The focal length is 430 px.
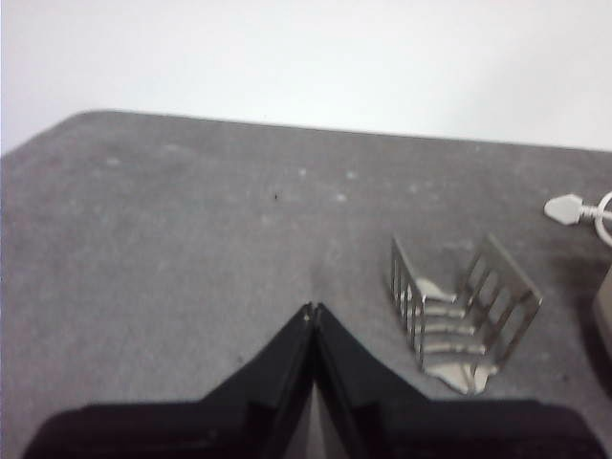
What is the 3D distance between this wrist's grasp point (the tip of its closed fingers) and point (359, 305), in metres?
0.21

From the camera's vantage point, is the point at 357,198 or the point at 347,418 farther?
the point at 357,198

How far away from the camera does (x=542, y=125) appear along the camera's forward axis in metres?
0.74

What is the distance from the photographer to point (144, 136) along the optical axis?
0.62 metres

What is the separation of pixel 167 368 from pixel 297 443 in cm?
20.0

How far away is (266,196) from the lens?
1.618ft

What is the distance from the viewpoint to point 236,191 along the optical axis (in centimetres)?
49.7

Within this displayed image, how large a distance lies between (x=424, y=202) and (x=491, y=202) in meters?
0.09

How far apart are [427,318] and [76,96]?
0.66 m

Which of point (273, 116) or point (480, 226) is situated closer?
point (480, 226)

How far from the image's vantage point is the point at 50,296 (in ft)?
1.05

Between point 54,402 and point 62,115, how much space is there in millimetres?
608

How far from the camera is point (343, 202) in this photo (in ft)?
1.64

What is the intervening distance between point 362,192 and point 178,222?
21.9 cm

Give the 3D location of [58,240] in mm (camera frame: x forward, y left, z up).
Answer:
(383, 223, -9)

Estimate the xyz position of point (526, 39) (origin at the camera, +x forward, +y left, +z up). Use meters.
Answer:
(0.667, -0.326, 0.291)

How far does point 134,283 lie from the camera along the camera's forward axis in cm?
34.2

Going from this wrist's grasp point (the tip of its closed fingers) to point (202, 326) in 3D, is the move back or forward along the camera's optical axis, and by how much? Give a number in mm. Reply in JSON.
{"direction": "forward", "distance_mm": 175}

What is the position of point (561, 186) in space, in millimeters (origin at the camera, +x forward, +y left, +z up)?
(595, -338, 59)

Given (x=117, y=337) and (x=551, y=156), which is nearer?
(x=117, y=337)

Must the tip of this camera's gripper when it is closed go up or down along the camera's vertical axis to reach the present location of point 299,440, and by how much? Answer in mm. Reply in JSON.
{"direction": "down", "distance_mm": 21}

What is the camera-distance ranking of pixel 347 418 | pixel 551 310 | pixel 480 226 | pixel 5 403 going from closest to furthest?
pixel 347 418
pixel 5 403
pixel 551 310
pixel 480 226

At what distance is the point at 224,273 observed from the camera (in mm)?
363

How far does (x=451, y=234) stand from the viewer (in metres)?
0.45

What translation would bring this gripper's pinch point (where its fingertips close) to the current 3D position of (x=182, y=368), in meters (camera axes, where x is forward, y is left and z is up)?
(0.141, 0.082, -0.060)

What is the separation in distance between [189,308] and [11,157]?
14.59 inches

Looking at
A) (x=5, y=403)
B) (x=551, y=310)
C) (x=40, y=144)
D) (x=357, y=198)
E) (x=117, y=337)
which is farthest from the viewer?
(x=40, y=144)
